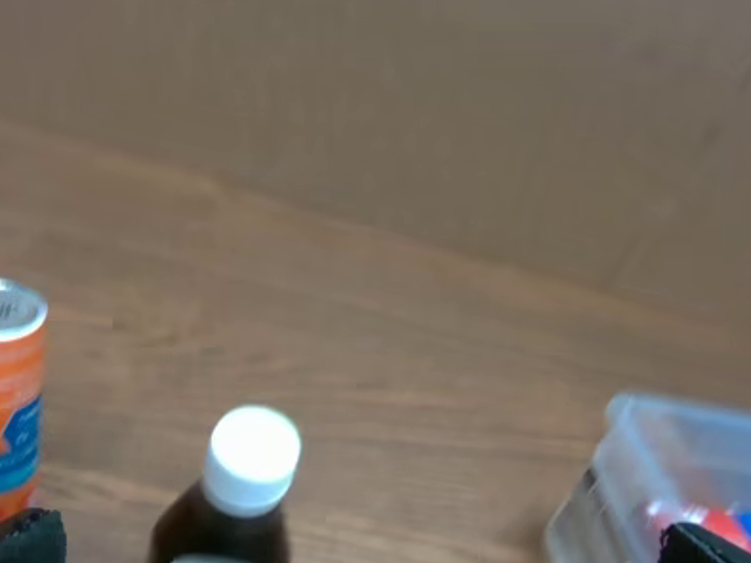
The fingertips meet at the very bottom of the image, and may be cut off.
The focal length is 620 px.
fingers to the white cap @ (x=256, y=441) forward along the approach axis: 9.7cm
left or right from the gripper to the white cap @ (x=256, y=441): left
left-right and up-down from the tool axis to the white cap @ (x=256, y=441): 3.3cm left, 5.3cm down
